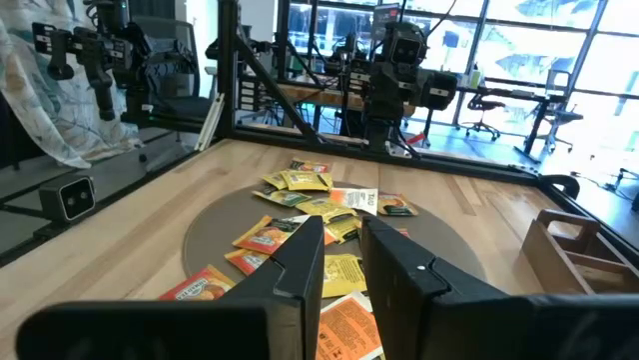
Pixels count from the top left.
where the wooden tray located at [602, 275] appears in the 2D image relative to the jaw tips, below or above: below
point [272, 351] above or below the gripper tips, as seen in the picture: below
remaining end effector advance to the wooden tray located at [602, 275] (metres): 0.209
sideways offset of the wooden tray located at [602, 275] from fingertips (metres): right 0.314
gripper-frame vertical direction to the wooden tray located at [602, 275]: down
